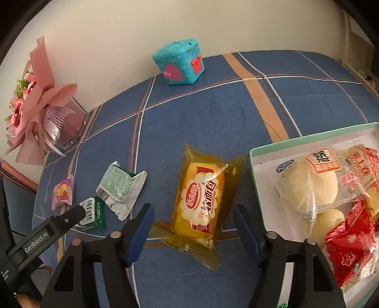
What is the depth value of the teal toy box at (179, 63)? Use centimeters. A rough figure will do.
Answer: Looks like 22 centimeters.
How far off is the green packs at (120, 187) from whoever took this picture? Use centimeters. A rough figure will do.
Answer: It's roughly 16 centimeters from the lens.
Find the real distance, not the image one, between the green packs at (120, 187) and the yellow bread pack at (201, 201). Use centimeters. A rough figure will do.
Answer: ~11 centimeters
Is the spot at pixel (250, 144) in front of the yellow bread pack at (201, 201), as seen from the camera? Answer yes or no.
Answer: No.
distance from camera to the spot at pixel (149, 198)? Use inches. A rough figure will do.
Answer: The depth is 7 inches.
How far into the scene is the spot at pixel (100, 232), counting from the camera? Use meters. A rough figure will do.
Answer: Approximately 0.17 meters.
